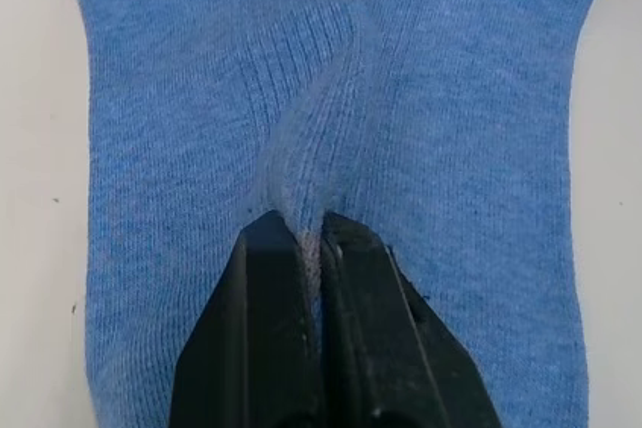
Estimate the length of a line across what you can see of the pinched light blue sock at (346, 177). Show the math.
Real size ≈ 9.9 cm
Opposite edges: (92, 160), (567, 192)
Size in pixels = sqrt((567 - 92)^2 + (192 - 160)^2) = 476 px
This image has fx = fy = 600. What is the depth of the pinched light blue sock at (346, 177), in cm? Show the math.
Distance from the camera = focal length * real size / size in pixels = 600 * 9.9 / 476 = 12.5 cm
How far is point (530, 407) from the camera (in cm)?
9.5
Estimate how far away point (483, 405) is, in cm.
6.1
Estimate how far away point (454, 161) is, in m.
0.12
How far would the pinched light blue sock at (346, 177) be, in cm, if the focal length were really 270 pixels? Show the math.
Distance from the camera = focal length * real size / size in pixels = 270 * 9.9 / 476 = 5.6 cm
